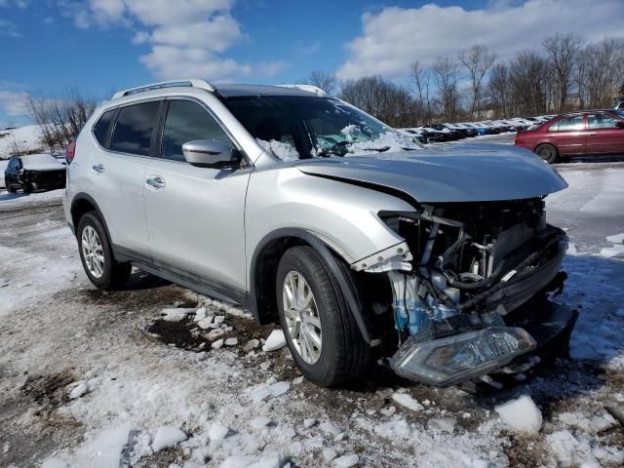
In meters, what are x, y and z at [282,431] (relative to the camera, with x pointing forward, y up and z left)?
(2.38, -0.99, 0.15)

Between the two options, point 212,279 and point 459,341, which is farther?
point 212,279

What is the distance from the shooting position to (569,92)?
7531cm

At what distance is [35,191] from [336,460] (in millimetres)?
19868

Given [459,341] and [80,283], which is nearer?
[459,341]

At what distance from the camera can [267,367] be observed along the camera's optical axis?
3068mm

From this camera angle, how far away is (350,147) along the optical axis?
341 centimetres

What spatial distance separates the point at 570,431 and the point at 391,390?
89cm

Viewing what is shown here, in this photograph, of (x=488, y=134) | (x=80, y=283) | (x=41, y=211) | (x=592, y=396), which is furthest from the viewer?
(x=488, y=134)

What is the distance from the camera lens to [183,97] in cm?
361

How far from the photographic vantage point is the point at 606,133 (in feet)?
43.6

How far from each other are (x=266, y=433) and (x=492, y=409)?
3.82 ft

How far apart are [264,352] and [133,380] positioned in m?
0.86

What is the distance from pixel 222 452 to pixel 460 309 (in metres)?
1.31

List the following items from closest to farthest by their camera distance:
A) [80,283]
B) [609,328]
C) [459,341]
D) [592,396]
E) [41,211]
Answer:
[459,341] < [592,396] < [609,328] < [80,283] < [41,211]

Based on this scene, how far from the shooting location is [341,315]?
2.41 metres

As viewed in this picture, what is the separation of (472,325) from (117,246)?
3363 millimetres

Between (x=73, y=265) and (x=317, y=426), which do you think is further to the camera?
(x=73, y=265)

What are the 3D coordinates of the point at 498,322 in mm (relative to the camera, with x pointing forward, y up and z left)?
(2289, -425, -898)

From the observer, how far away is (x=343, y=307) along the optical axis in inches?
95.0

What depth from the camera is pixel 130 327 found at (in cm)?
393

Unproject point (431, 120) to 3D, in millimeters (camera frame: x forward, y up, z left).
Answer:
(74375, 17758, -18673)

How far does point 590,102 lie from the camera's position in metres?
73.5
